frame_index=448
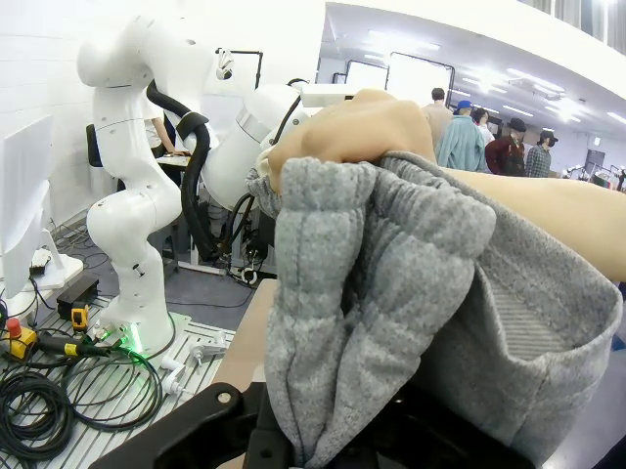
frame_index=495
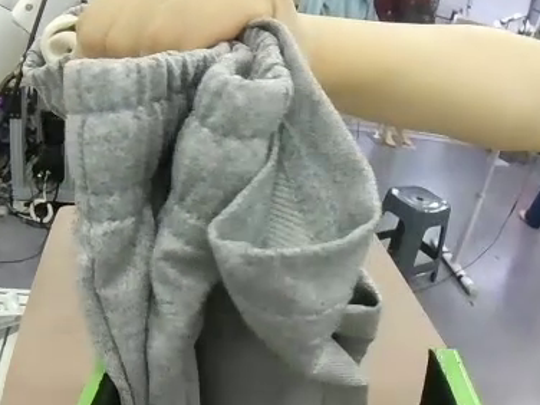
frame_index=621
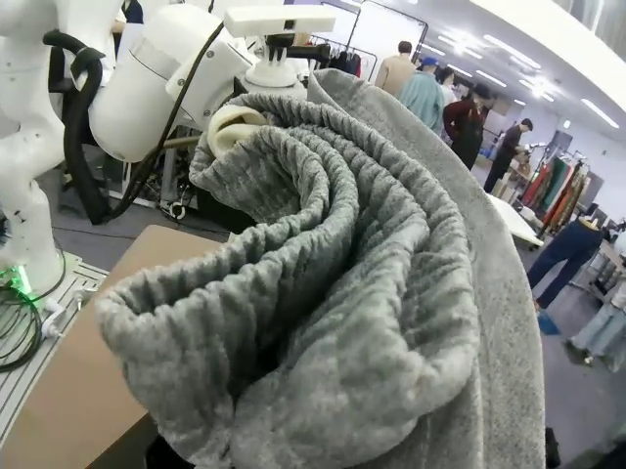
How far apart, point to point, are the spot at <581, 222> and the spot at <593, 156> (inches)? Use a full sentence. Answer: From the spot at <581, 222> to the spot at <593, 156> it is 162.7 inches.
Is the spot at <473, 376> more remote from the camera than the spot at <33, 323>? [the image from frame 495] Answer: yes
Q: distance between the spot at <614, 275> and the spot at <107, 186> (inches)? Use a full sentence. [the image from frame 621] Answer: The distance separating the spot at <614, 275> and the spot at <107, 186> is roughly 222.2 inches.
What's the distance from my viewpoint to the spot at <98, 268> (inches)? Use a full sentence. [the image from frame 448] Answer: Along the camera's viewing axis, the spot at <98, 268> is 92.6 inches out.
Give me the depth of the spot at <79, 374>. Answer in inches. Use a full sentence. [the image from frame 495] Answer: The range from the camera to the spot at <79, 374> is 22.0 inches.
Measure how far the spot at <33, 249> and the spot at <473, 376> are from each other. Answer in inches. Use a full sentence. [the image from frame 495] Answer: As the crow flies, the spot at <33, 249> to the spot at <473, 376> is 78.0 inches.
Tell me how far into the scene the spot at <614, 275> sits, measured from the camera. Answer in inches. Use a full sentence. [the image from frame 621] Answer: The depth of the spot at <614, 275> is 133.0 inches.
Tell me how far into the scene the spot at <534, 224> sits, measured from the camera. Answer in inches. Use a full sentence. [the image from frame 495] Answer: The distance between the lens and the spot at <534, 224> is 127.5 inches.
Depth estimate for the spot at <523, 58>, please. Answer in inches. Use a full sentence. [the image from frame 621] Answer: The spot at <523, 58> appears at a camera distance of 161.5 inches.
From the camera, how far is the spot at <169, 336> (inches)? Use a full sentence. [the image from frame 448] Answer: The spot at <169, 336> is at a depth of 32.5 inches.
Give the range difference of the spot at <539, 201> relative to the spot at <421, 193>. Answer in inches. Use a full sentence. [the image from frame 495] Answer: The camera's distance to the spot at <539, 201> is greater than its distance to the spot at <421, 193> by 27.8 inches.
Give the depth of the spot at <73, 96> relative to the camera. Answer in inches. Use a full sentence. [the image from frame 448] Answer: Looking through the camera, the spot at <73, 96> is about 96.5 inches away.
